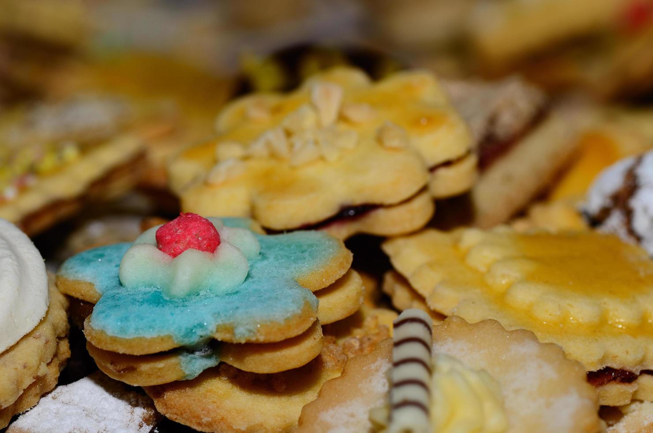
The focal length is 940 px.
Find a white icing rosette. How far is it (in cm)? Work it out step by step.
Position in the image: (190, 263)
Endpoints: (119, 273), (257, 254)
Size in the image = √((257 − 119)² + (273 − 254)²) = 139 px
Actual size ≈ 2.1 cm
Distance from the camera = focal length × actual size ÷ size in the image = 940 × 2.1 ÷ 139 = 14.2 cm
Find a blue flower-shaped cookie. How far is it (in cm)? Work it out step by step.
Position in the image: (209, 310)
Endpoints: (65, 291), (347, 268)
Size in the image = √((347 − 65)² + (291 − 268)²) = 283 px
Actual size ≈ 4.2 cm
Distance from the camera = focal length × actual size ÷ size in the image = 940 × 4.2 ÷ 283 = 14.0 cm
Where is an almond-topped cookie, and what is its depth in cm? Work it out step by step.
Position in the image: (332, 155)
Endpoints: (172, 173), (470, 142)
Size in the image = √((470 − 172)² + (173 − 142)²) = 300 px
Actual size ≈ 5.5 cm
Distance from the camera = focal length × actual size ÷ size in the image = 940 × 5.5 ÷ 300 = 17.2 cm
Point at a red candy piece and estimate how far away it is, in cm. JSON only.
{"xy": [187, 235], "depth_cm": 14.3}
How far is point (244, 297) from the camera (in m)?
0.138
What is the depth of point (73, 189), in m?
0.200
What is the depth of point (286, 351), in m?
0.135
